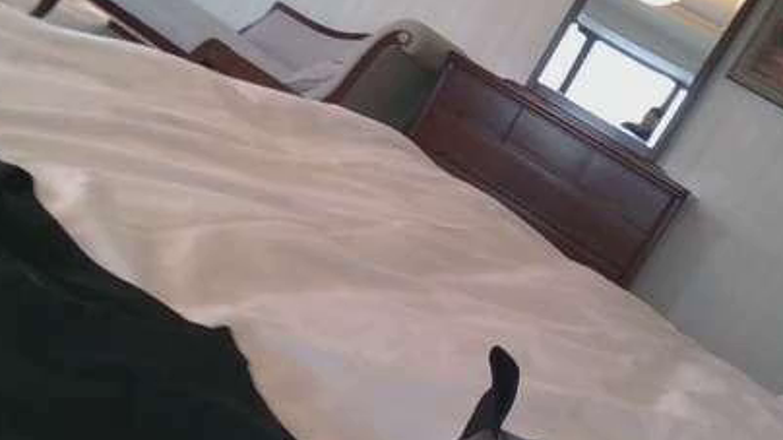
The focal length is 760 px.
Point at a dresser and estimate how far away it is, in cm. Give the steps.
Pixel: (603, 204)
Endpoints: (429, 100), (658, 239)
Apparent span = √((658 - 429)² + (239 - 100)²) = 268 px
Actual span ≈ 108.2 cm
Distance from the camera = focal length · actual span / apparent span = 760 · 108.2 / 268 = 306.8 cm
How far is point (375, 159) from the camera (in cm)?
129.8
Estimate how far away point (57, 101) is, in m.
0.684
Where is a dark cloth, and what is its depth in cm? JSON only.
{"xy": [86, 439], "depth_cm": 32.3}
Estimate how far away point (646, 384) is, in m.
0.927
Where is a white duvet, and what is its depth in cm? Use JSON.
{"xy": [283, 220], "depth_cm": 70.7}
